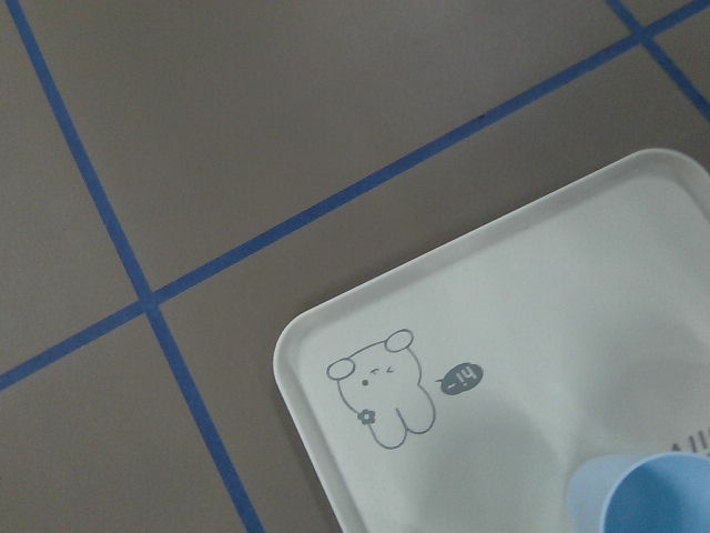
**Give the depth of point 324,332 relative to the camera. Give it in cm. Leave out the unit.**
33.3

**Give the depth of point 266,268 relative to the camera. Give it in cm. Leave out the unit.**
34.9

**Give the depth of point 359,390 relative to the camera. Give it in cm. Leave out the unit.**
32.4

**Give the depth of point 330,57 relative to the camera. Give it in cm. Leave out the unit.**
38.4

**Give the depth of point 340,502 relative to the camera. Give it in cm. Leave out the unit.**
30.7

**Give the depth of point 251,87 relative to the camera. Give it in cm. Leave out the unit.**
38.2

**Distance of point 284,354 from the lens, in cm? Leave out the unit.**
32.8

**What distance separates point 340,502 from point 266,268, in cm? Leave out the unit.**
15.4

